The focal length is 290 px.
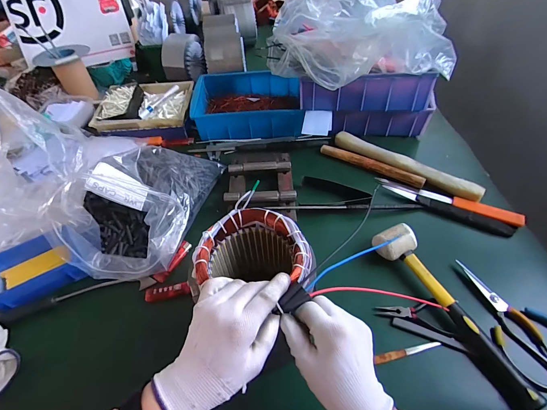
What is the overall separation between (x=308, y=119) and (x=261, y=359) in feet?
1.761

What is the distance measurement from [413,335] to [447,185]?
0.321 meters

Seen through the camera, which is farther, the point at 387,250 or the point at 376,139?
the point at 376,139

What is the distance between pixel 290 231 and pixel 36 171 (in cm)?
67.6

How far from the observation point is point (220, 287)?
30.3 centimetres

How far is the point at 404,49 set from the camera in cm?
55.3

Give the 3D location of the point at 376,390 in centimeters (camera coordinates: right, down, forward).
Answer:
(10.0, 17.9, 28.4)

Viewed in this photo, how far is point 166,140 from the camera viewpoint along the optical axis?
0.777 metres

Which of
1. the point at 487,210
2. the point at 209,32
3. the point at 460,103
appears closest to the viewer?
the point at 487,210

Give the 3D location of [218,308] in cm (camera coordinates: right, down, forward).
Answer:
(-5.2, 9.7, 27.5)

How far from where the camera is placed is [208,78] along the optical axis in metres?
0.829

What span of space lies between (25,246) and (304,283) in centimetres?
54.7

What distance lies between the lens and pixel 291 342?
0.293m

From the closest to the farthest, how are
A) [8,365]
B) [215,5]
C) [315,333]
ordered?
[315,333] < [8,365] < [215,5]

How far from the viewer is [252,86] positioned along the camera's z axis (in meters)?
0.863

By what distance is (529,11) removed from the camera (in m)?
0.936

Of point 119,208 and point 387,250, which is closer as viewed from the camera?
point 387,250

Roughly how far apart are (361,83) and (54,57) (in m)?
0.901

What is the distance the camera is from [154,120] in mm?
749

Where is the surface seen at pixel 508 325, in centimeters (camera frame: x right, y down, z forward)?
(36.8, 18.8, 46.0)

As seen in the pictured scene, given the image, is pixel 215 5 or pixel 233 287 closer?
pixel 233 287

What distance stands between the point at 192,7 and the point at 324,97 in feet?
3.162

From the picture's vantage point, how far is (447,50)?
1.778 ft
